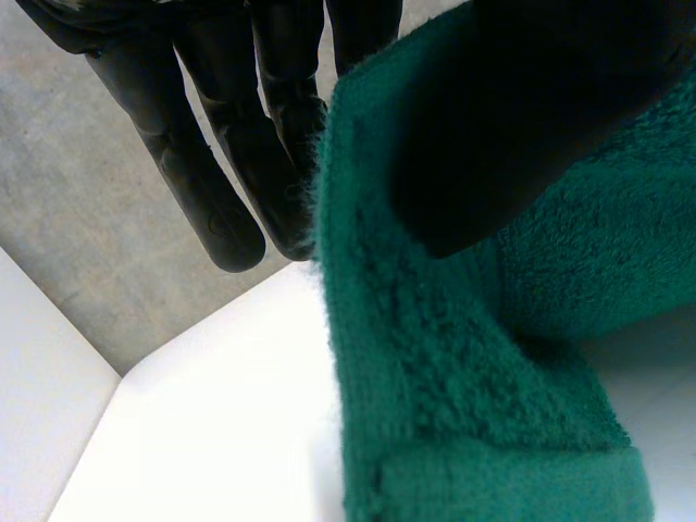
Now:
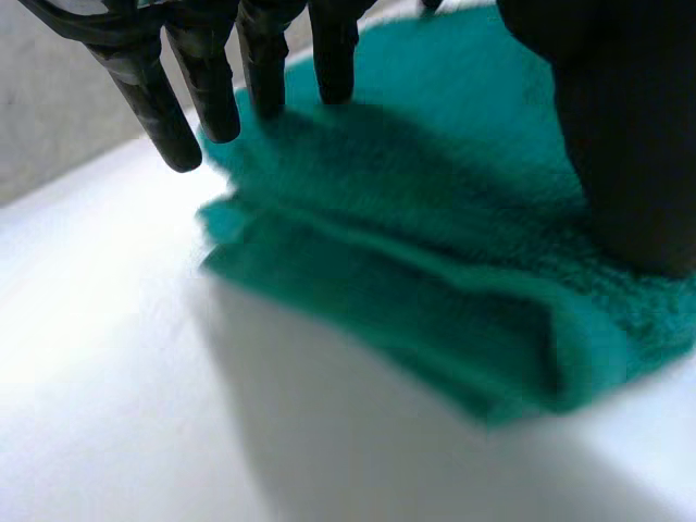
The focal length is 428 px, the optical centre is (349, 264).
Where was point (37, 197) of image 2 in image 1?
[299, 267]
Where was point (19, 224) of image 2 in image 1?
[297, 290]
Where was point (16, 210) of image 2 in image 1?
[288, 279]
